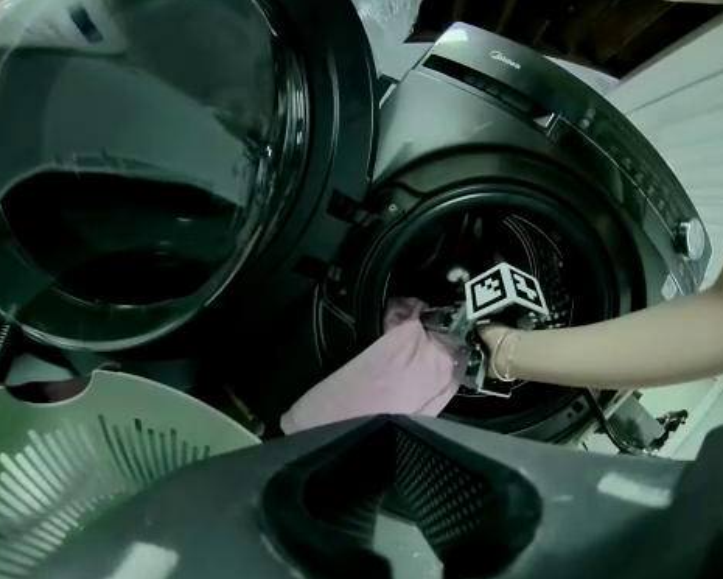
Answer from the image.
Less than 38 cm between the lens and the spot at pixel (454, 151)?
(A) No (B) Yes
B
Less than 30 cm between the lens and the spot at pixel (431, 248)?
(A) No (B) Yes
A
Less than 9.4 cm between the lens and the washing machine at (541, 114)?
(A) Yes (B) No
B
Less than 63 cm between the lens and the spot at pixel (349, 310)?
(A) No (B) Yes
B
